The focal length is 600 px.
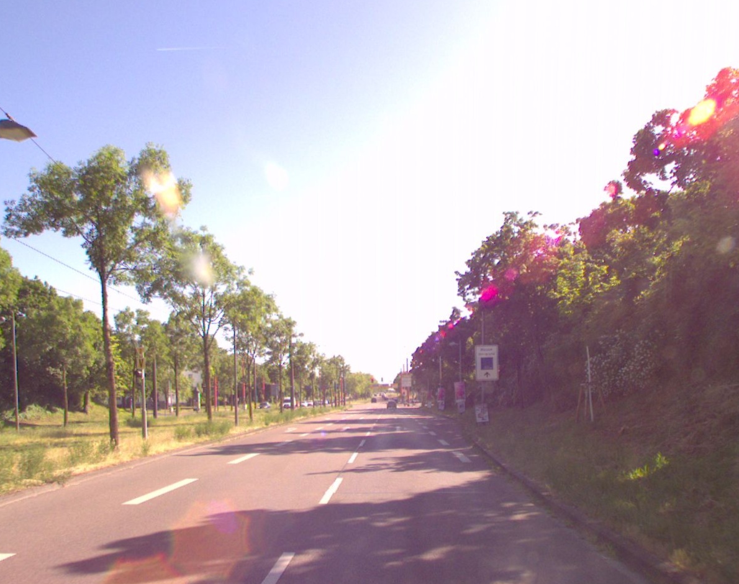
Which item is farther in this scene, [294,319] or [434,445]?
[294,319]

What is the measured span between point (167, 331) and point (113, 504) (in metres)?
46.7

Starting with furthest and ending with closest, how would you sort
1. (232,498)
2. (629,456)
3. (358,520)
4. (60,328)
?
(60,328), (629,456), (232,498), (358,520)

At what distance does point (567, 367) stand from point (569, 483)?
59.1 feet

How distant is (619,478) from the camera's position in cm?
913

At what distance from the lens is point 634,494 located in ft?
25.5

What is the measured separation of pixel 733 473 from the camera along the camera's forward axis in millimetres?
8023

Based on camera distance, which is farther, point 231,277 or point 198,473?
point 231,277

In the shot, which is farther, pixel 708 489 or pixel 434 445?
pixel 434 445

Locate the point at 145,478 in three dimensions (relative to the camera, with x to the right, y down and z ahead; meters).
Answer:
(-4.48, 3.66, 11.53)

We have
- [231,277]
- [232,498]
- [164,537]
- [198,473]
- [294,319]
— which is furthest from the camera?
[294,319]

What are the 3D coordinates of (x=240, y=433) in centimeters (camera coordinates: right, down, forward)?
(-578, 621, 2609)

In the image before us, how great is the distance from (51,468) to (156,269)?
21.5 feet

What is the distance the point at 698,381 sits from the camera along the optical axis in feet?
50.7

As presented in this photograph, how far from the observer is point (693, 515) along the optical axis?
6457 millimetres

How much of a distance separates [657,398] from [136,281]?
14841 mm

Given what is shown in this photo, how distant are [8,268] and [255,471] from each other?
20.8 meters

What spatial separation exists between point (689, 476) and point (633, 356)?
12.0 m

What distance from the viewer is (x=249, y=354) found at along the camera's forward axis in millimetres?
35133

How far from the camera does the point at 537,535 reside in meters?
6.42

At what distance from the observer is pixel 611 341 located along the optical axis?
2132 cm

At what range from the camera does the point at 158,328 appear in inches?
1784

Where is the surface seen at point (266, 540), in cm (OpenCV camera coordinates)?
(-115, 271, 635)
